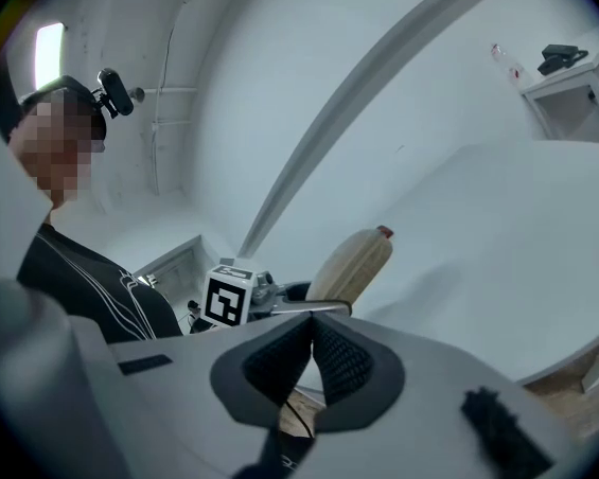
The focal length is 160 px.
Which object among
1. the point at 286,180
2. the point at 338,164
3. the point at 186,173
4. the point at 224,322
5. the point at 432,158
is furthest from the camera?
the point at 186,173

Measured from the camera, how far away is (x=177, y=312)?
355.1 cm

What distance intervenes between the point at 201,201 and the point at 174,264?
223.3 cm

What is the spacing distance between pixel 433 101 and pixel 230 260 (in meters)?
2.495

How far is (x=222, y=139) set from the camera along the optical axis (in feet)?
4.178

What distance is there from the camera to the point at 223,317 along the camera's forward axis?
7.00 inches

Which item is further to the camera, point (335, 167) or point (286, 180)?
point (286, 180)

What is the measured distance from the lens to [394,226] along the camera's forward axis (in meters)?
0.601

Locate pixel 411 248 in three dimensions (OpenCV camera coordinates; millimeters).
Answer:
(300, 27, 371)

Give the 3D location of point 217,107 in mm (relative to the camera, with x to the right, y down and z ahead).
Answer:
(-770, -1182, 1122)

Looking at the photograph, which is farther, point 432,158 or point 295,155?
point 295,155

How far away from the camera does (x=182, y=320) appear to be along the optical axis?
11.594ft

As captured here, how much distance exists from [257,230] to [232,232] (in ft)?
1.190

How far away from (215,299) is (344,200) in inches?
42.08

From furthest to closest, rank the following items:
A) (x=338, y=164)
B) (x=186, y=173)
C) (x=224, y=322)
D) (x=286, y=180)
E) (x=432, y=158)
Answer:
(x=186, y=173) → (x=286, y=180) → (x=338, y=164) → (x=432, y=158) → (x=224, y=322)

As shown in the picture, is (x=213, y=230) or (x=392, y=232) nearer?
(x=392, y=232)

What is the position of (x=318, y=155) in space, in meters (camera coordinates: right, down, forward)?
(0.128, -0.593, 1.034)

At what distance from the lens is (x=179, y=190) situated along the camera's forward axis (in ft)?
7.079

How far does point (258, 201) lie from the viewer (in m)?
1.378

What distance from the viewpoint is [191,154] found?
64.98 inches

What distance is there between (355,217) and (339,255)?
991 mm

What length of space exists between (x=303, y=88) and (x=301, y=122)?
0.698 feet

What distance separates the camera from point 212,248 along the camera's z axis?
6.824 feet
